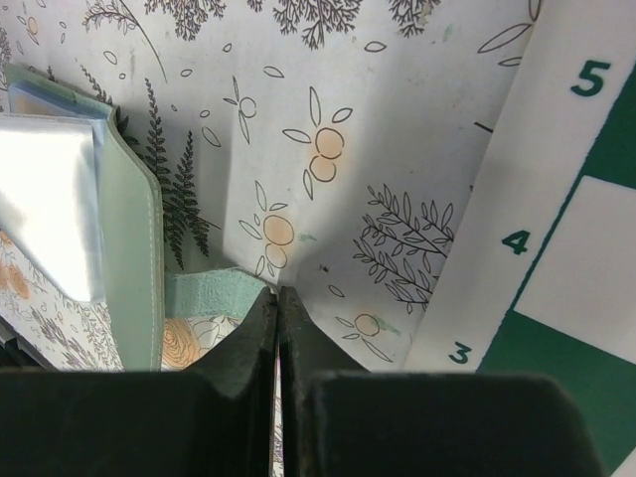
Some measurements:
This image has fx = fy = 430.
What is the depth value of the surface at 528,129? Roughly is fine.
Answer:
10 cm.
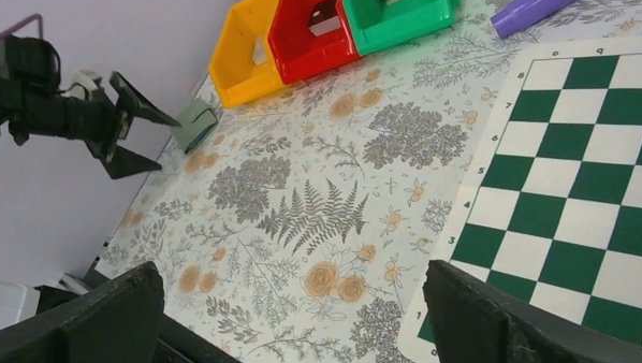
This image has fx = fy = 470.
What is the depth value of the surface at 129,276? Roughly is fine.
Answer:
12 cm.
